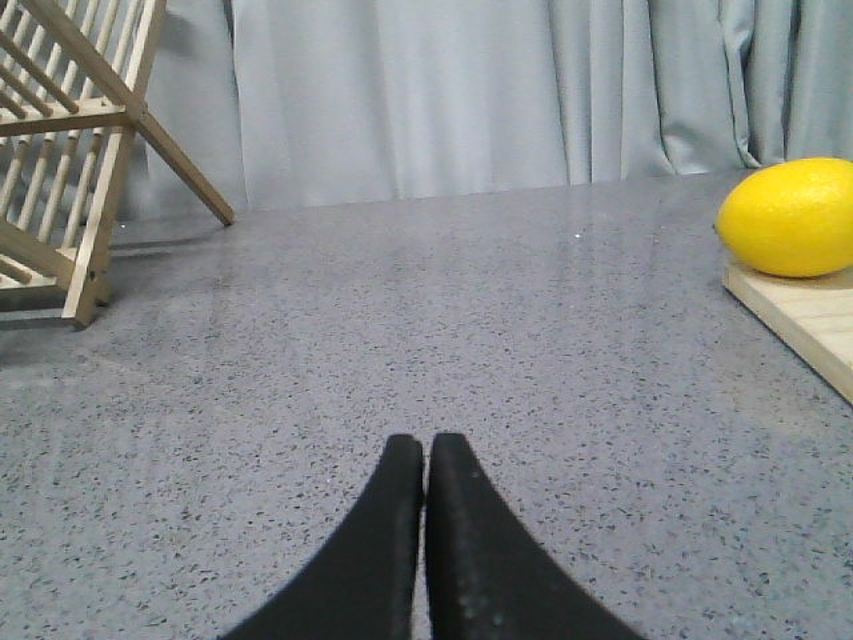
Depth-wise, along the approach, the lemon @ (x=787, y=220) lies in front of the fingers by 10 in.
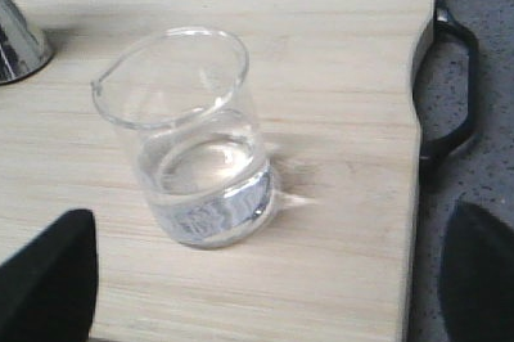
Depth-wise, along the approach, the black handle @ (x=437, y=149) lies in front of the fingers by 4 in.
